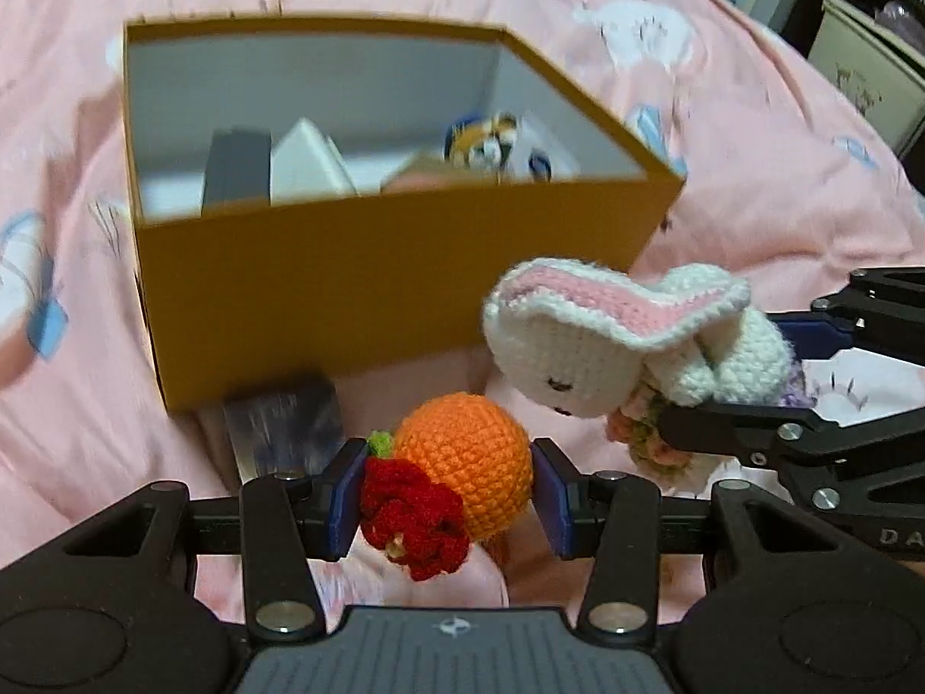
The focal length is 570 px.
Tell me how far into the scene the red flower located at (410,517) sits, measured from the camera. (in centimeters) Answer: 12.2 cm.
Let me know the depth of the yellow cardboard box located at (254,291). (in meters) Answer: 0.217 m.
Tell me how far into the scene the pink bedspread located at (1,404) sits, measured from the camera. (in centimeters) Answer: 20.4 cm.
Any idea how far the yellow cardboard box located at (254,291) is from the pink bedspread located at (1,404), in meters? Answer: 0.146 m.
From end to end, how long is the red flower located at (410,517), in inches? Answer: 1.2 in.
